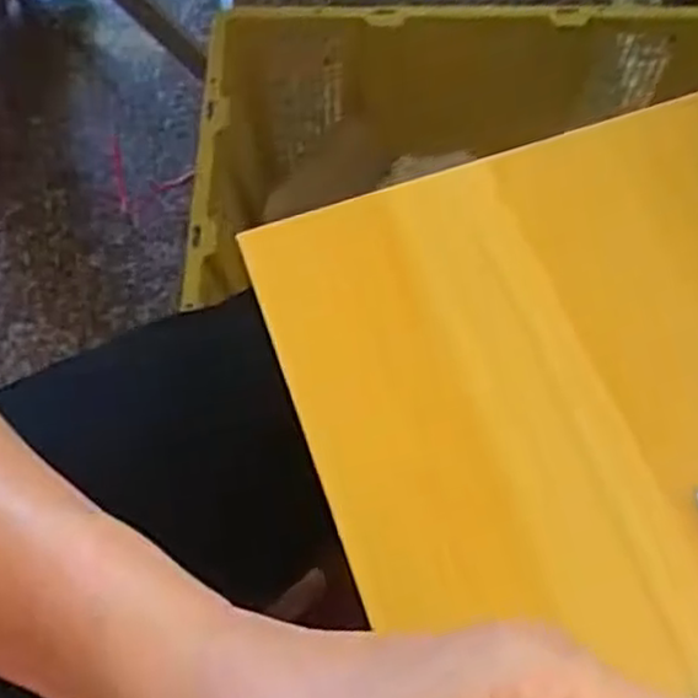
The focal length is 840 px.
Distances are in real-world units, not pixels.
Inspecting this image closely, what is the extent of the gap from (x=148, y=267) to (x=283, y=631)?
0.76 meters

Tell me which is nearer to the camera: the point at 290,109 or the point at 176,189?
the point at 290,109

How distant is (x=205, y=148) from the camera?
684 millimetres

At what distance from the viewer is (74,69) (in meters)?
0.98

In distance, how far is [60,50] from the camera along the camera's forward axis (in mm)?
986

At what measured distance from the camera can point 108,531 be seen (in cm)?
23.4

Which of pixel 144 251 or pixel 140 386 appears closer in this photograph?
pixel 140 386

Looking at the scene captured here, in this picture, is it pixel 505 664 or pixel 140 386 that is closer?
pixel 505 664

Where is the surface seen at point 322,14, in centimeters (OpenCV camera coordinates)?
(-2.4, -30.0, 73.8)

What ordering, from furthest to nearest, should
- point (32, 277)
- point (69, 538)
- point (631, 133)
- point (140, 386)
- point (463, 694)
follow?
point (32, 277), point (140, 386), point (631, 133), point (69, 538), point (463, 694)

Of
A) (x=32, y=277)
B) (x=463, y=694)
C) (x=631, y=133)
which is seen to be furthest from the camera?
(x=32, y=277)

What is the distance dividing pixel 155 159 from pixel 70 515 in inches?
30.41

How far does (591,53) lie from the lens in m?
0.76

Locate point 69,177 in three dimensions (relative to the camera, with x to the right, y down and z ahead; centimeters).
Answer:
(-32.4, -19.8, 95.6)

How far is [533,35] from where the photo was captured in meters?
0.74

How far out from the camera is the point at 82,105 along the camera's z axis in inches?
38.27

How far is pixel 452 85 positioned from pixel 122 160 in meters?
0.40

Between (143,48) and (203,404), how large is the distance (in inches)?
24.54

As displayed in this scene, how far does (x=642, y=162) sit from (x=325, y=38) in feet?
1.51

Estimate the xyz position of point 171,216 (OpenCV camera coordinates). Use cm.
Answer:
(-20.0, -14.9, 93.3)

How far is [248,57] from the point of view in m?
0.75

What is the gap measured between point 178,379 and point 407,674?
0.32m

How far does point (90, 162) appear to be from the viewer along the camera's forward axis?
95.7cm
